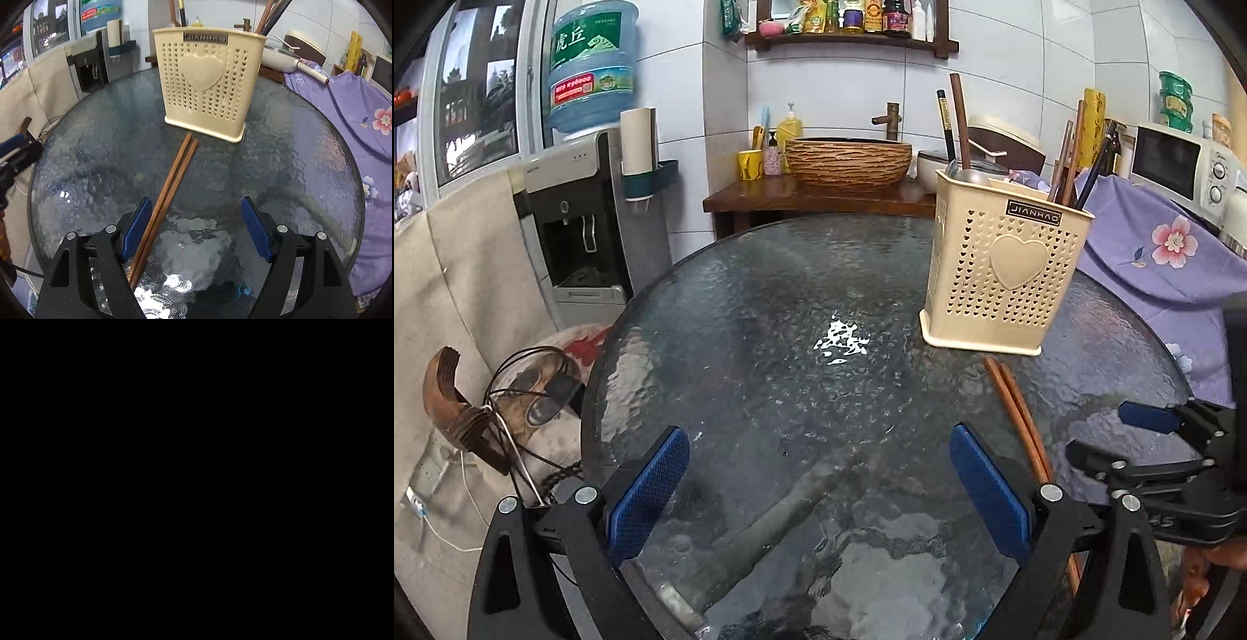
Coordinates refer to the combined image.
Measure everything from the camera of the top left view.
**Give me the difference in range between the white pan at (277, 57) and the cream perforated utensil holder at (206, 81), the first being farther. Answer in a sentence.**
It's 34.5 cm deeper.

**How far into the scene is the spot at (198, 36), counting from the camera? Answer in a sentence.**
The spot at (198, 36) sits about 12.8 cm away.

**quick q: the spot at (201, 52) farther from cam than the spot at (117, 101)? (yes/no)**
No

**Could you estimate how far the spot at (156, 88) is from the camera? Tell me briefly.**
36.0 cm or so.

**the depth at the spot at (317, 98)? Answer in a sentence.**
I'd estimate 48.9 cm.

